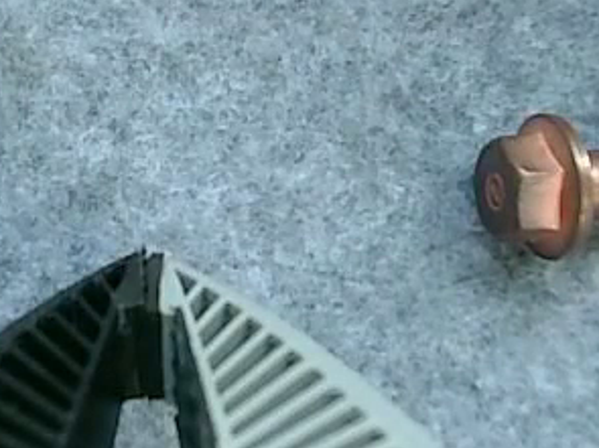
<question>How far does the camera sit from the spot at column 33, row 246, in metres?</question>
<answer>Looks like 0.131 m.</answer>
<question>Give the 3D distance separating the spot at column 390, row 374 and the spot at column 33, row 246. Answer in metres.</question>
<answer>Estimated: 0.055 m.</answer>
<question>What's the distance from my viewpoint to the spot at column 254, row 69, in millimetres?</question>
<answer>The camera is 135 mm from the spot at column 254, row 69.</answer>
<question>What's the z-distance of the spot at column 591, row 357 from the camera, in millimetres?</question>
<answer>About 142 mm.</answer>
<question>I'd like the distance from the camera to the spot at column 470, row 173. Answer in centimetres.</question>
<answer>I'd say 14.0 cm.</answer>
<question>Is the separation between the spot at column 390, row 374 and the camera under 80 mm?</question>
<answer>no</answer>
